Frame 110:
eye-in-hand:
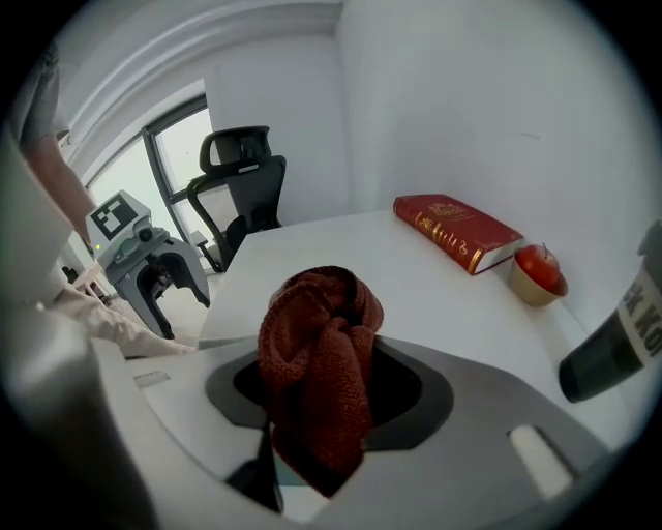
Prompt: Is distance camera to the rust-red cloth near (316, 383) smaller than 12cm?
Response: Yes.

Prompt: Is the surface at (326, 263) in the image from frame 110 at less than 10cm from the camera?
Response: No.

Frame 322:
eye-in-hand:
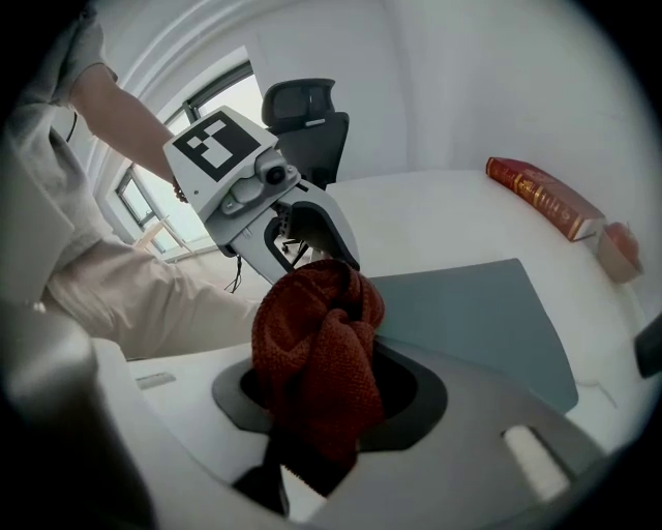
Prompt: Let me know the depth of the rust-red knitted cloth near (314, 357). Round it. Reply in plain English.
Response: Depth: 6cm.

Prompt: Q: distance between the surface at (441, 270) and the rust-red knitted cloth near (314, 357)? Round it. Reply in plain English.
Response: Roughly 15cm.

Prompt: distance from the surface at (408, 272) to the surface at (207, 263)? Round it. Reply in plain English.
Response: About 276cm.

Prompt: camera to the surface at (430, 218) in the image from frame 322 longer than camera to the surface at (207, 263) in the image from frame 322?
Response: No.

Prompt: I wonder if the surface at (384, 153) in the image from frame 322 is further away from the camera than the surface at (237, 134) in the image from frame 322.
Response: Yes.

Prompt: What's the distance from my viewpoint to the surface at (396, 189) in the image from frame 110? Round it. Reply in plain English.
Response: Close to 67cm.

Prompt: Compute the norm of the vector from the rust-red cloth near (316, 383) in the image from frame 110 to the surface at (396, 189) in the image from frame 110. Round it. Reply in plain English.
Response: Roughly 79cm in a straight line.

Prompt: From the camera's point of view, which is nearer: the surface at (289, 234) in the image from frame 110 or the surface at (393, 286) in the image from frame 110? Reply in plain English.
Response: The surface at (393, 286) in the image from frame 110 is closer to the camera.

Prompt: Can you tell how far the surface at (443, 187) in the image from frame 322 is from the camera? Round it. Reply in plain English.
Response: Roughly 27cm from the viewpoint.

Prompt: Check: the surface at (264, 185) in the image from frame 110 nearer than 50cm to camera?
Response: No.

